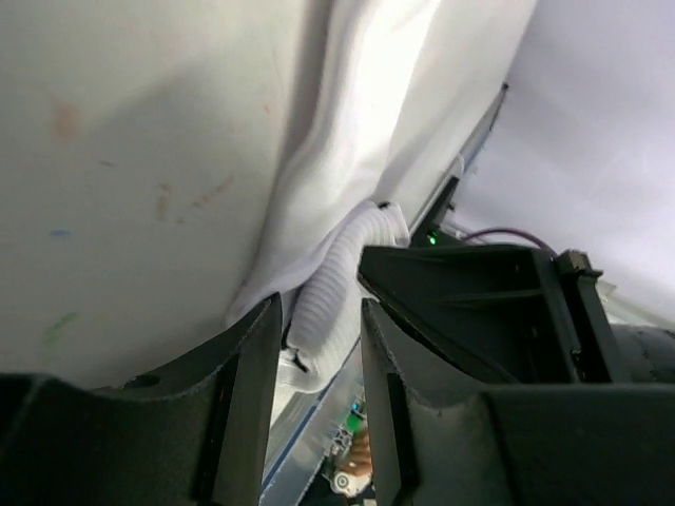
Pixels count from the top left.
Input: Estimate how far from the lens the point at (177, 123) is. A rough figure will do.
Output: 0.08 m
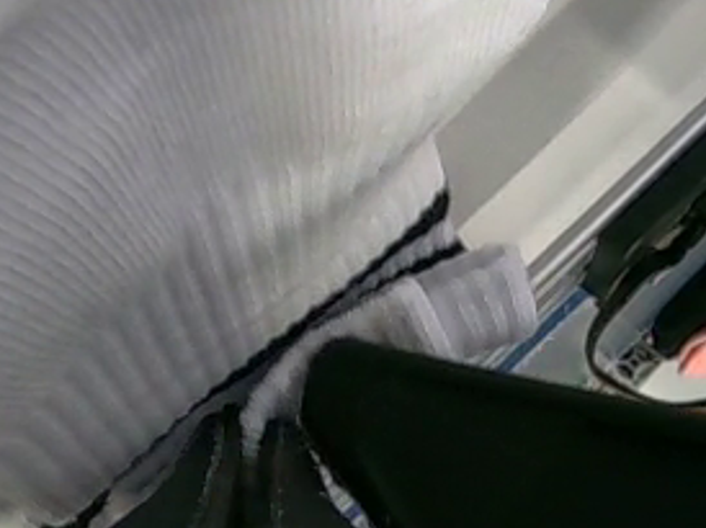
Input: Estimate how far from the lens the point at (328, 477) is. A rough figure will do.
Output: 0.14 m
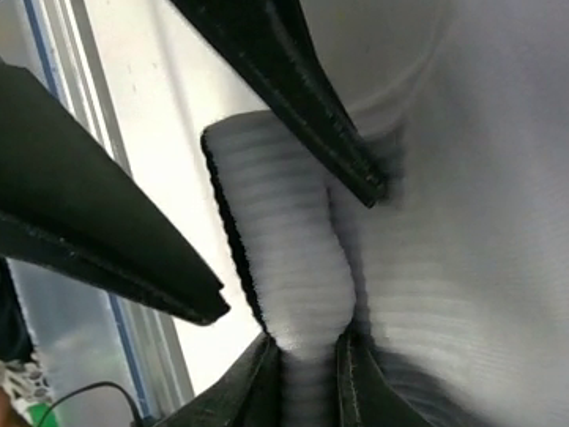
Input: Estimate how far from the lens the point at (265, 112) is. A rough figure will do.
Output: 0.14 m
